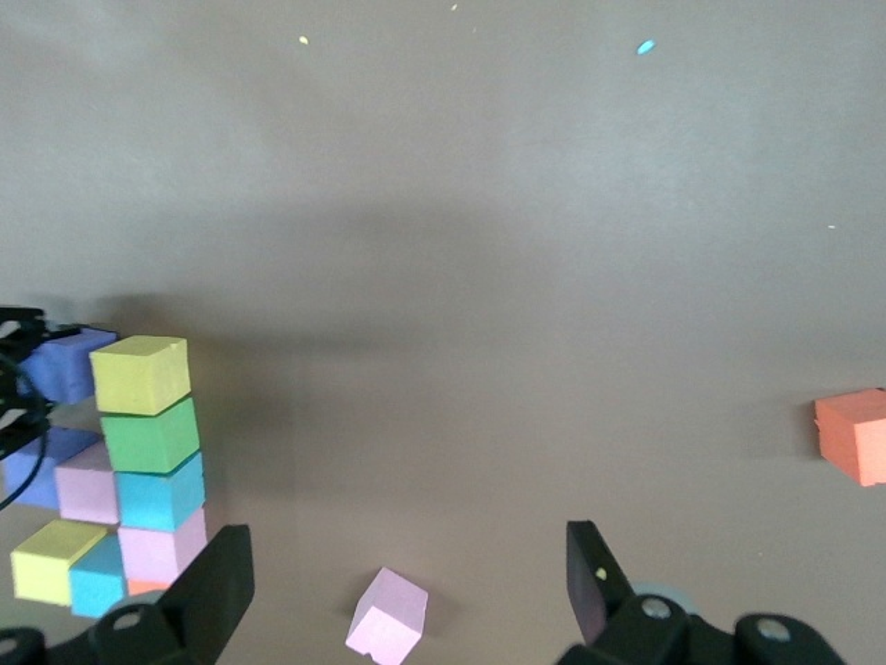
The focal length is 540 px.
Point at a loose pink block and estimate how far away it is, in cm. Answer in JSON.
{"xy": [389, 618], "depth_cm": 53.4}
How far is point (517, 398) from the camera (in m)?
0.53
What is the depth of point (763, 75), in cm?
43.3
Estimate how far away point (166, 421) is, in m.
0.53
